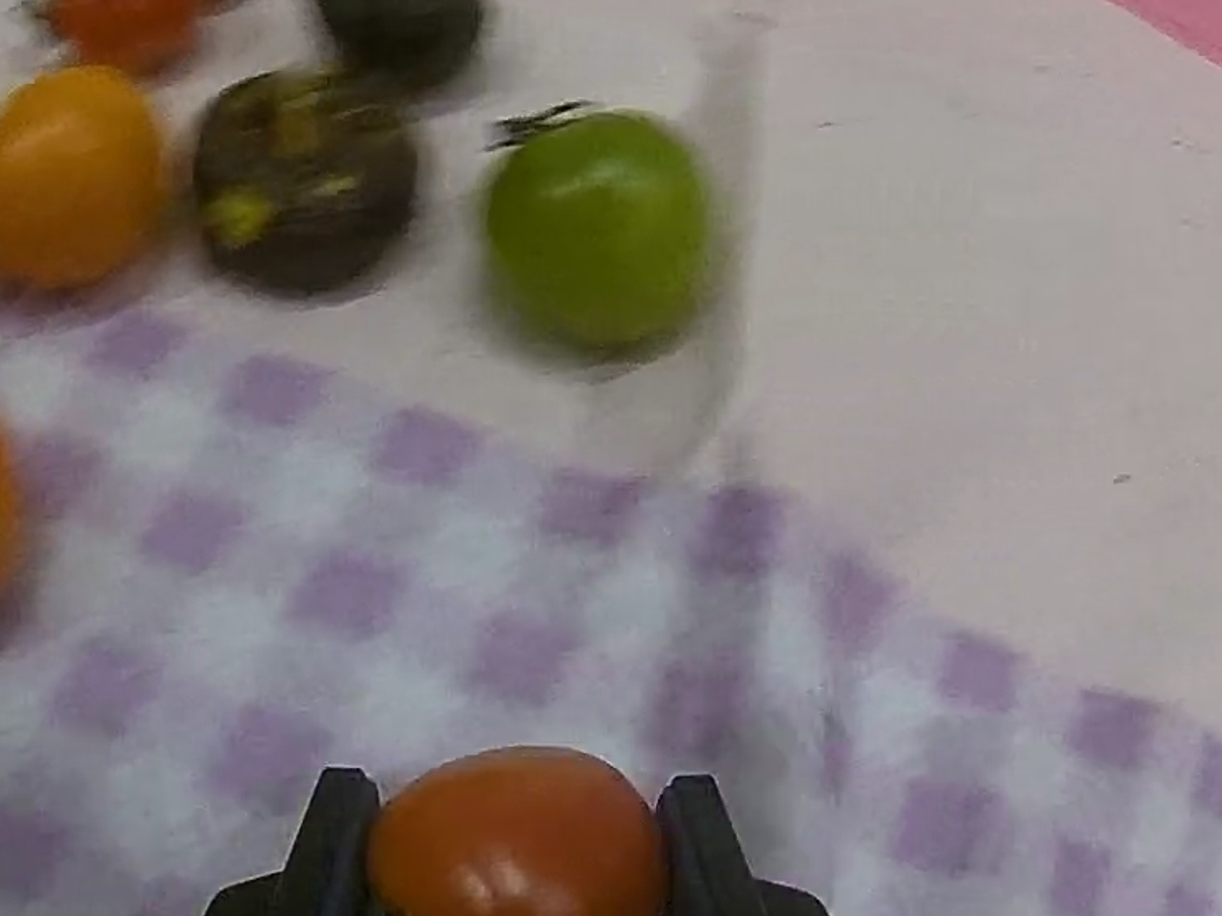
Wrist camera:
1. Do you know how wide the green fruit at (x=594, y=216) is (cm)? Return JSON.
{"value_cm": 3.3}
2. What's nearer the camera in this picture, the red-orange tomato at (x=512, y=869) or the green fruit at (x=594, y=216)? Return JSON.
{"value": "red-orange tomato"}
